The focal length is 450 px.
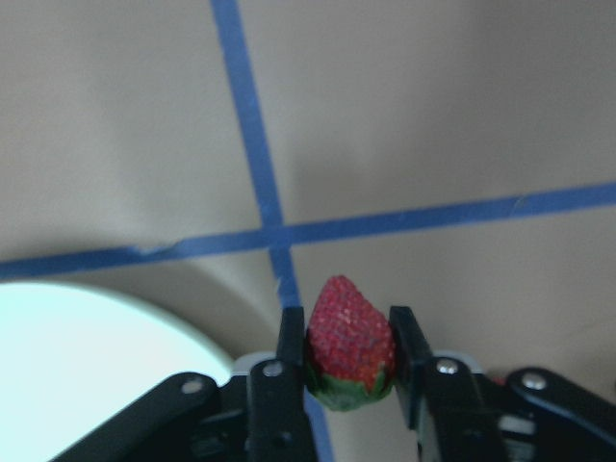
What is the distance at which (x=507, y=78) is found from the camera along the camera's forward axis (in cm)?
16.1

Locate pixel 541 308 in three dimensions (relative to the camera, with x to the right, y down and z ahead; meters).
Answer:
(0.097, 0.034, 0.194)

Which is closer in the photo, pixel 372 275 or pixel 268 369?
pixel 268 369

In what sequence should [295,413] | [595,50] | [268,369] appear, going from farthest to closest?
[595,50] → [268,369] → [295,413]

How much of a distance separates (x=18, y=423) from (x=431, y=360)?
22.7cm

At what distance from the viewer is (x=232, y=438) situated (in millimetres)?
97

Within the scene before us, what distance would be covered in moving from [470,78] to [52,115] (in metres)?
0.161

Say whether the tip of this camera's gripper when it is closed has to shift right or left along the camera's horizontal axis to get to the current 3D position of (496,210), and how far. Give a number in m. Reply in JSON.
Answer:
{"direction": "right", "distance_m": 0.060}

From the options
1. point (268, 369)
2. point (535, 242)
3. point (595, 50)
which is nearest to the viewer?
point (268, 369)

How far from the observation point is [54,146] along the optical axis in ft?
0.598

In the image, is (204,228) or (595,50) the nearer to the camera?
(595,50)

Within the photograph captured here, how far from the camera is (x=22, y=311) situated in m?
0.197

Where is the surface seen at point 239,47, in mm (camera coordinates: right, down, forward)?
(-28, -66, 163)

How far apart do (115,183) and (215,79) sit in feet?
0.201

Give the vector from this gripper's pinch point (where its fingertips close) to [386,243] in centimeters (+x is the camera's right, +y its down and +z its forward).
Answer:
(1.8, -3.3, 2.8)

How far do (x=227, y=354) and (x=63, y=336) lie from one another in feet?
0.247

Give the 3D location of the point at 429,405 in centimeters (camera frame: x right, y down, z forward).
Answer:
(2.4, 3.6, 9.3)

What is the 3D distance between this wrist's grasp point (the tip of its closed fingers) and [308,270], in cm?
4.4

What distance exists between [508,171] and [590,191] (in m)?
0.033

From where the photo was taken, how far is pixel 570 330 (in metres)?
0.197

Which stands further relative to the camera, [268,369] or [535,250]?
[535,250]

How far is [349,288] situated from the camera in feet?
0.465

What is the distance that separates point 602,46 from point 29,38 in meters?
0.207

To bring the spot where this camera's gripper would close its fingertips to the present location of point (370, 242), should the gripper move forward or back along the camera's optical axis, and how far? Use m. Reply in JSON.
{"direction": "forward", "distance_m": 0.029}

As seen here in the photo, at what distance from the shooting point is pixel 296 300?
0.201m

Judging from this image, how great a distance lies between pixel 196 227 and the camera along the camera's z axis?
0.625 feet

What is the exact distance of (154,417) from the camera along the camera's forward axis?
0.302ft
